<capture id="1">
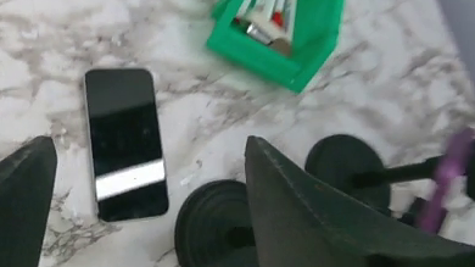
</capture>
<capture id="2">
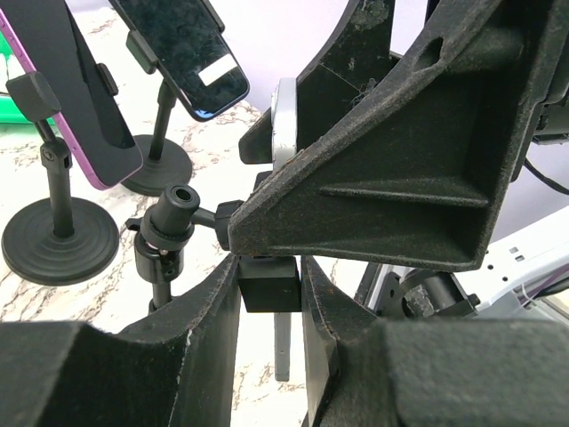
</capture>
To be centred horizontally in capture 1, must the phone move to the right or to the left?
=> Right
